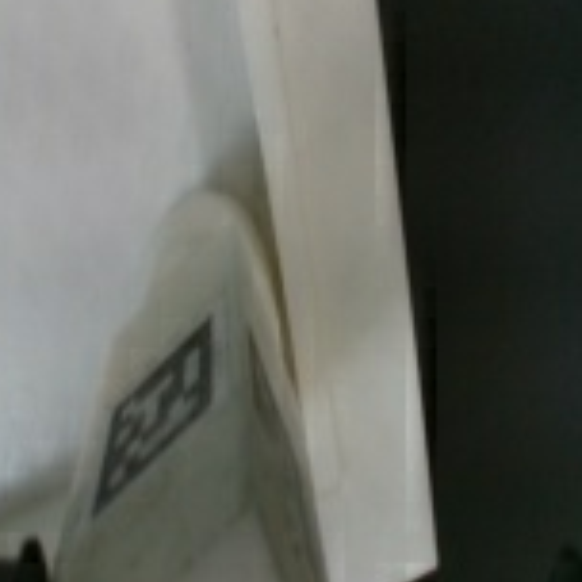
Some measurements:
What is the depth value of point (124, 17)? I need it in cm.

14.1 cm

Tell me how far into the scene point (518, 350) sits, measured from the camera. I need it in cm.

17.3 cm

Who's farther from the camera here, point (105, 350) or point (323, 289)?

point (105, 350)

